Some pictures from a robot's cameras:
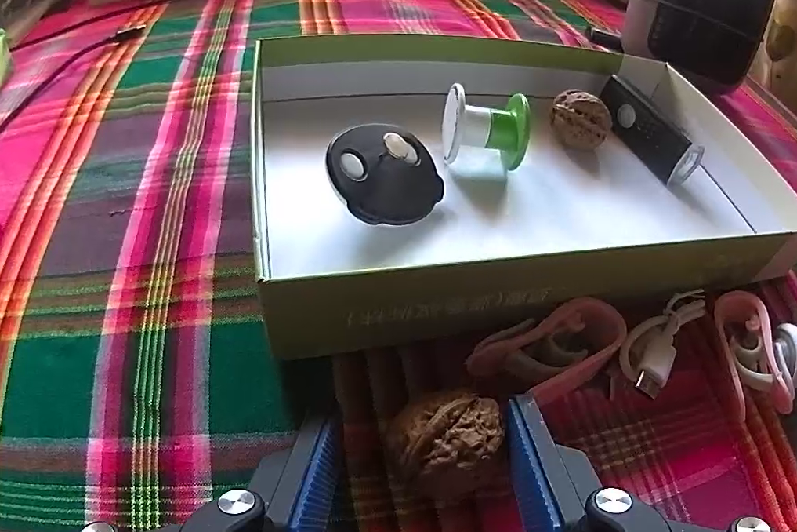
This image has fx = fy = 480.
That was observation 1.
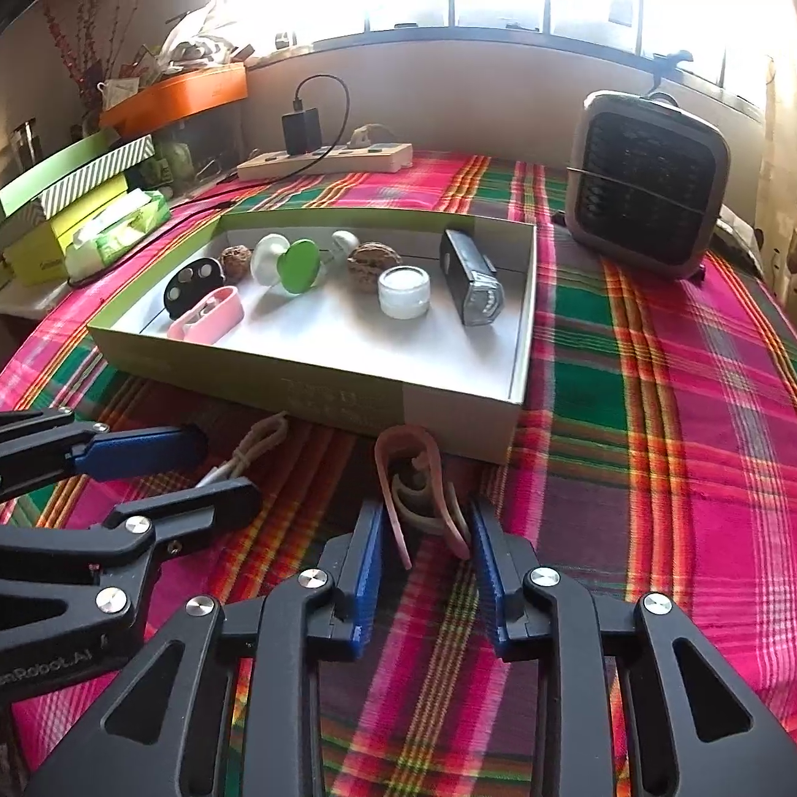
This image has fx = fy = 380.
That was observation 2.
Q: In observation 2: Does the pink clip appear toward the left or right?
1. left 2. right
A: 1
